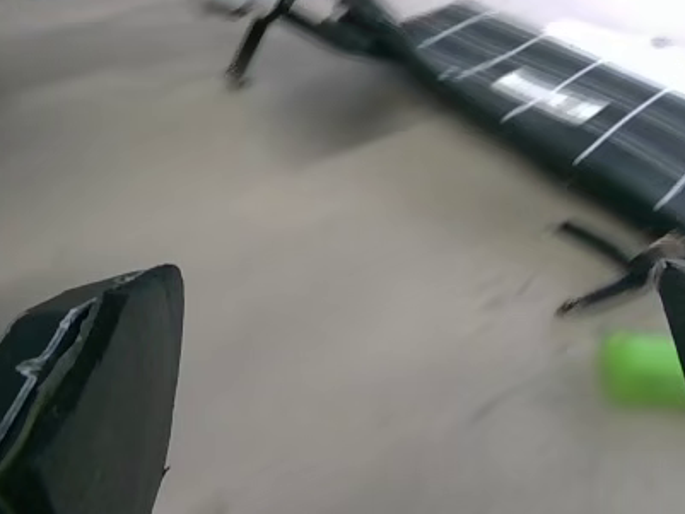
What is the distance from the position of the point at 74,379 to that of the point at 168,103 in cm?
29.8

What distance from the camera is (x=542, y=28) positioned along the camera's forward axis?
390 millimetres

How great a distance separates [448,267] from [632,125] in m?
0.128

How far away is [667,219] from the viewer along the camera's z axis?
27.7 cm

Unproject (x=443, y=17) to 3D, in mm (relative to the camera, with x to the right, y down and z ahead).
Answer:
(59, -139, 384)

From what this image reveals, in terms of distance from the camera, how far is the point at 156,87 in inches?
13.86

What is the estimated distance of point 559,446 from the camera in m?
0.213

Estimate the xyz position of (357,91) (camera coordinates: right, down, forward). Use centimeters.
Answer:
(0.8, -8.7, 34.7)

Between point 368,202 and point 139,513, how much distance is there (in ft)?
0.721

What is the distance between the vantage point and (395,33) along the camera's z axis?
337 mm

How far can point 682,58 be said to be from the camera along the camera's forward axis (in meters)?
0.374

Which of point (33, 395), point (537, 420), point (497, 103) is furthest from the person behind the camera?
point (497, 103)

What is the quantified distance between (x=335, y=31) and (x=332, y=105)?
3.7 centimetres

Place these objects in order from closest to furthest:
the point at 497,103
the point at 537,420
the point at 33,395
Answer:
the point at 33,395
the point at 537,420
the point at 497,103

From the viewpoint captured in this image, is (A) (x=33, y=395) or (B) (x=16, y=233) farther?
(B) (x=16, y=233)

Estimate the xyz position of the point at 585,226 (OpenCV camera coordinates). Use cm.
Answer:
(10.2, -1.3, 28.3)

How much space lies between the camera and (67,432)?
6.4cm

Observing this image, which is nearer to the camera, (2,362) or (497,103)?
(2,362)

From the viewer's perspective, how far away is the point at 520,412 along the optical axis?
222 mm

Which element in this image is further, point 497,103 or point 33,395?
point 497,103

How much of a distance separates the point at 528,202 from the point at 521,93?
7.1 centimetres

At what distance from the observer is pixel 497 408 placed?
22.3 centimetres

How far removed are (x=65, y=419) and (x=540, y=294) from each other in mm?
217
